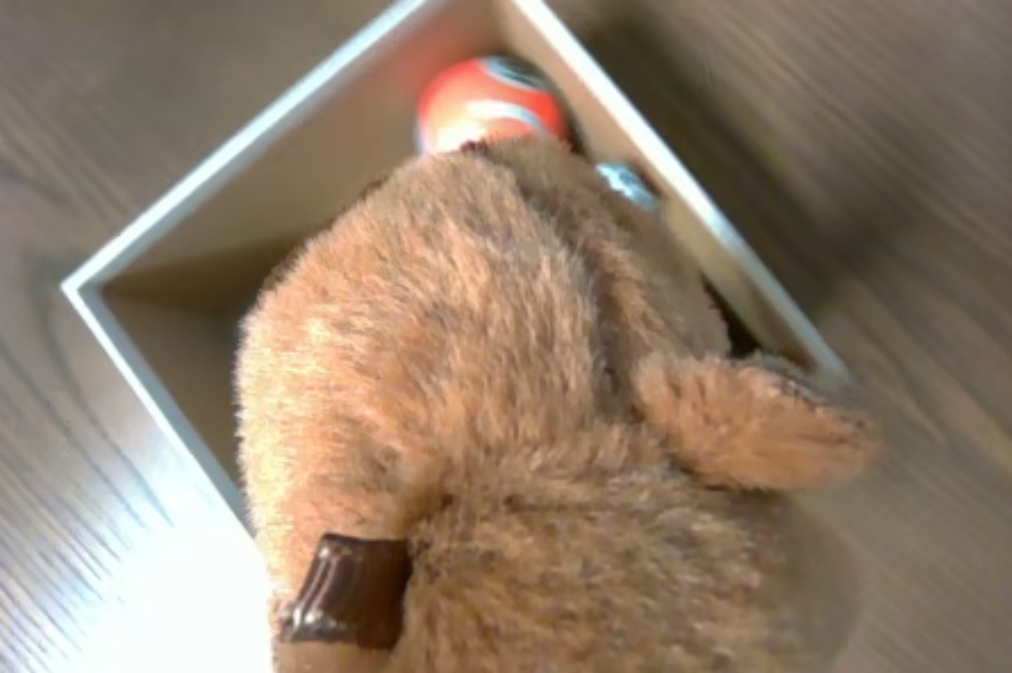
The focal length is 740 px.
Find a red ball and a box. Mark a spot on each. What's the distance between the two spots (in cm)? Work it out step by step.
Red ball: pixel (490, 101), depth ≈ 27.4 cm
Box: pixel (164, 287), depth ≈ 28.9 cm
Offset in the image plane ≈ 14.6 cm
Depth offset = 28.9 − 27.4 = 1.5 cm
Straight-line distance = √(offset in the image plane² + depth offset²) = √(14.6² + 1.5²) = 14.7 cm
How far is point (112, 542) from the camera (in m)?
0.350
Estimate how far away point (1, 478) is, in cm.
35.6
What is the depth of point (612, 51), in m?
0.344
